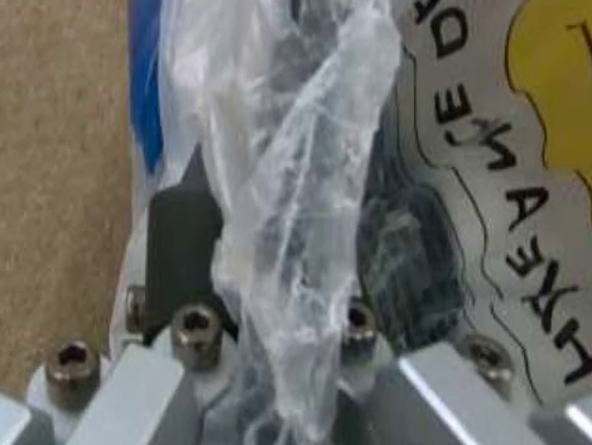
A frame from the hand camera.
**Question:** What's the distance from my viewpoint to point (68, 34), in m? Roughly is fine.
**Answer:** It's roughly 0.37 meters from the lens.

**Question:** Depth of point (444, 72) from the viewer, in m? Roughly is fine.
**Answer:** 0.24 meters from the camera.

**Question:** Please report the distance between the lens and point (205, 27). [m] Roughly is fine.
**Answer:** Maybe 0.12 meters.

**Question:** Next: depth of point (15, 218) minus depth of point (177, 230). [m] Roughly is fine.
**Answer:** Around 0.21 meters, I think.

